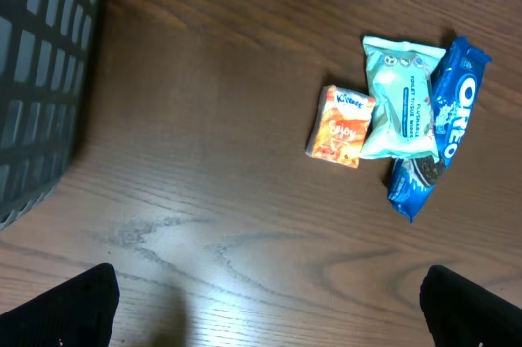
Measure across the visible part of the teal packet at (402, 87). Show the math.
True span ≈ 11.7 cm
Endpoints: (401, 158), (404, 42)
Apparent span = sqrt((404 - 401)^2 + (158 - 42)^2) = 116 px
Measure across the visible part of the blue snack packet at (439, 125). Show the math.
True span ≈ 18.8 cm
Endpoints: (399, 212), (475, 47)
Apparent span = sqrt((475 - 399)^2 + (212 - 47)^2) = 182 px
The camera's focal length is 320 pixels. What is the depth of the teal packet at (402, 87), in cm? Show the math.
Distance from the camera = focal length * true span / apparent span = 320 * 11.7 / 116 = 32.3 cm
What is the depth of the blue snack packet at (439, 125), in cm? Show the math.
Distance from the camera = focal length * true span / apparent span = 320 * 18.8 / 182 = 33.1 cm
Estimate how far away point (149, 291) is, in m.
0.334
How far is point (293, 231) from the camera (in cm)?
35.1
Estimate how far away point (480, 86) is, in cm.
36.5
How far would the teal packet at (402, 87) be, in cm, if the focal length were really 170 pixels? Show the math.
Distance from the camera = focal length * true span / apparent span = 170 * 11.7 / 116 = 17.1 cm
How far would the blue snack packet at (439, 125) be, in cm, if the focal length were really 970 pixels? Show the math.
Distance from the camera = focal length * true span / apparent span = 970 * 18.8 / 182 = 100.2 cm
